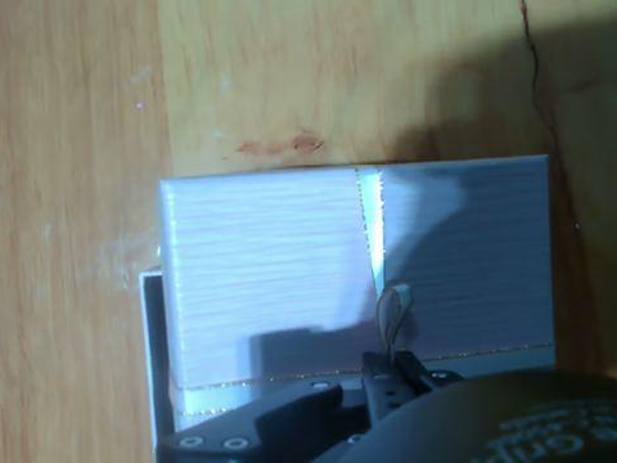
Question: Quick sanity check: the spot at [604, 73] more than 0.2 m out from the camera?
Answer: yes

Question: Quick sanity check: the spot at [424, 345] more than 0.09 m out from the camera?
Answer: yes

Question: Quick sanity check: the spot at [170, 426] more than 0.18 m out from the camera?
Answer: yes

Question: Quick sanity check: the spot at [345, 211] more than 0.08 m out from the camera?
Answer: yes

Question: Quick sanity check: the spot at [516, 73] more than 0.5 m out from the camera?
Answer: no

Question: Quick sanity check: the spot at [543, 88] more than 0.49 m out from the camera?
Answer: no

